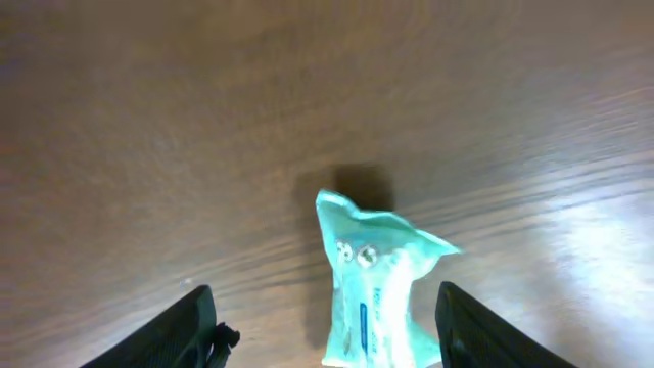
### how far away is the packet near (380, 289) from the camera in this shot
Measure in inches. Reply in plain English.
Measured from the camera, the packet near (380, 289) is 7.2 inches away.

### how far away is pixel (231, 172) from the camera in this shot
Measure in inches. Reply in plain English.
Measured from the camera, pixel (231, 172) is 8.2 inches away.

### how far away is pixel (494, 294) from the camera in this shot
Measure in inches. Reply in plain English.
Measured from the camera, pixel (494, 294) is 9.3 inches away.

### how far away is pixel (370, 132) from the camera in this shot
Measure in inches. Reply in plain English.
Measured from the camera, pixel (370, 132) is 8.1 inches away.

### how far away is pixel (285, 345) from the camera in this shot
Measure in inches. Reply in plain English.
Measured from the camera, pixel (285, 345) is 9.6 inches away.

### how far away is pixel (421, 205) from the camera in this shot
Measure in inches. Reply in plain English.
Measured from the camera, pixel (421, 205) is 8.6 inches away.

